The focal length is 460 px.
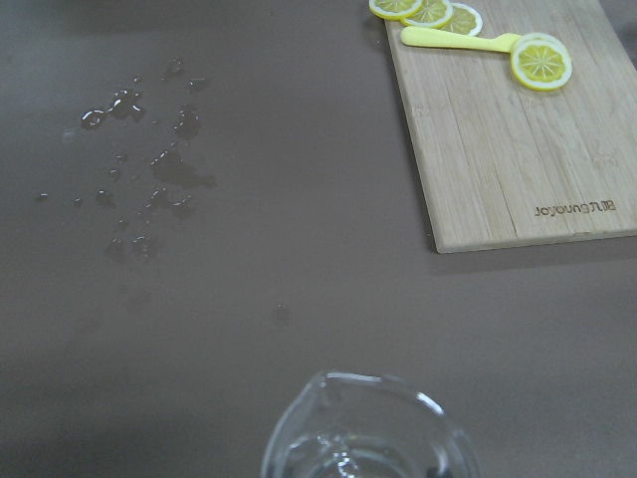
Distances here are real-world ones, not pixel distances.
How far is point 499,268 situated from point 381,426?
6.47 inches

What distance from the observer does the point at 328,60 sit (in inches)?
19.66

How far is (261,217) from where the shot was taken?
0.41 m

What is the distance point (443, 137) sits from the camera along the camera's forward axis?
1.411ft

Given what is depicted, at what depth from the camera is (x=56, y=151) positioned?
1.475 ft

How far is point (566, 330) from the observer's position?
1.200ft

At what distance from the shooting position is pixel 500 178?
40.9cm

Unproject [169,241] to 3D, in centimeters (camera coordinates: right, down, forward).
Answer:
(-13.2, 0.3, 40.5)

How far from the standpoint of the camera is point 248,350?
1.187 feet

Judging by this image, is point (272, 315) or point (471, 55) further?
point (471, 55)

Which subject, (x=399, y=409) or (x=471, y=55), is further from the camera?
(x=471, y=55)

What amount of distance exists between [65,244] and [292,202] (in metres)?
0.20

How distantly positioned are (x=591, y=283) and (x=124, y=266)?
39.3 cm

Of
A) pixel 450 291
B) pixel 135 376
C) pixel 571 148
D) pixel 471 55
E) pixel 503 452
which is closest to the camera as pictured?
pixel 503 452

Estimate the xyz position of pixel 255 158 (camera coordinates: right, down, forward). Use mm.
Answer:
(-62, -76, 443)

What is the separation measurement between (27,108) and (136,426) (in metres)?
0.35

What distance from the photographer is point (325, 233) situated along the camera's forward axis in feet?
1.33

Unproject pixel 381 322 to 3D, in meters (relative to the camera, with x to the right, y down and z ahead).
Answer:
(0.050, 0.068, 0.371)

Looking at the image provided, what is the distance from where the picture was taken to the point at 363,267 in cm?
39.1

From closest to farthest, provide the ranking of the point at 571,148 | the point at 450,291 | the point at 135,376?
the point at 135,376, the point at 450,291, the point at 571,148

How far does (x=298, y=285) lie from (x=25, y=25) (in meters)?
0.46

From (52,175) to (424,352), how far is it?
1.232 feet

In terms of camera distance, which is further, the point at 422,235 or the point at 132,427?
the point at 422,235
